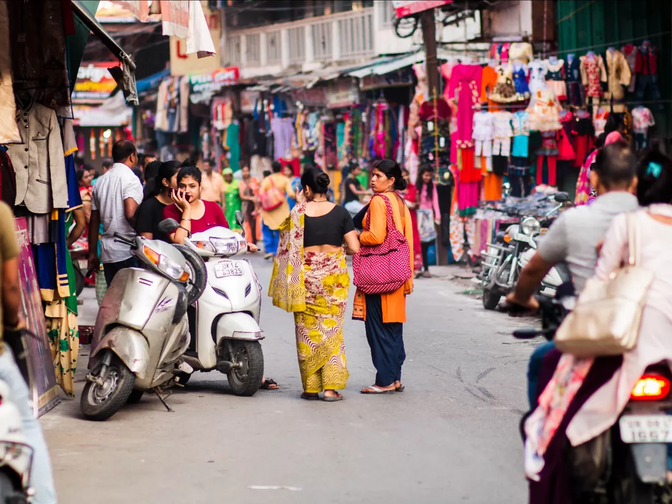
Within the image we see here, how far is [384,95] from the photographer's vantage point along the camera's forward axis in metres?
21.6

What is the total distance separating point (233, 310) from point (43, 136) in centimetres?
189

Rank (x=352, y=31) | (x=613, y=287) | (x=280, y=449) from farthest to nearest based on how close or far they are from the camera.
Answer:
(x=352, y=31), (x=280, y=449), (x=613, y=287)

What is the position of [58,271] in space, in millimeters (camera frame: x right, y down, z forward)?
(-2015, 145, 7688)

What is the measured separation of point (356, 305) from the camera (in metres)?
8.34

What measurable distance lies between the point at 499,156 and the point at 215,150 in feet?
44.2

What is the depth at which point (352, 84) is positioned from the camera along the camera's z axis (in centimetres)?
2254

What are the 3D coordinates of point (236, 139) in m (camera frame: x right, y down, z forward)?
(-2.64, -2.98, 28.16)

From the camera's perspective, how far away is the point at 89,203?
1348cm

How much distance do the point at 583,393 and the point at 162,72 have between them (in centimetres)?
3292

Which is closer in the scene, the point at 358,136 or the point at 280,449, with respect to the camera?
the point at 280,449

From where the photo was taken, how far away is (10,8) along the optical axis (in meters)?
7.27

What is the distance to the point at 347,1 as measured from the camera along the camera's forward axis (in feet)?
95.1

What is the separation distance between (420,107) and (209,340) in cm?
1136

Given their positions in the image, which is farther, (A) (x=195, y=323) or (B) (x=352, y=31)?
(B) (x=352, y=31)

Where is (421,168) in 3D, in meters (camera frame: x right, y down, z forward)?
(1.47, -1.44, 18.42)

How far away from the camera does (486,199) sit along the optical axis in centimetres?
1775

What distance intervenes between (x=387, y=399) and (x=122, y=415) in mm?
1979

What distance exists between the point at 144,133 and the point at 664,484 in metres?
31.8

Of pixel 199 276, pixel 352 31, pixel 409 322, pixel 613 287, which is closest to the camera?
pixel 613 287

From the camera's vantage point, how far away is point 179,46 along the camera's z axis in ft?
110

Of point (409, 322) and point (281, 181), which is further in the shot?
point (281, 181)

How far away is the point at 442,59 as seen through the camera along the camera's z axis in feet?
63.0
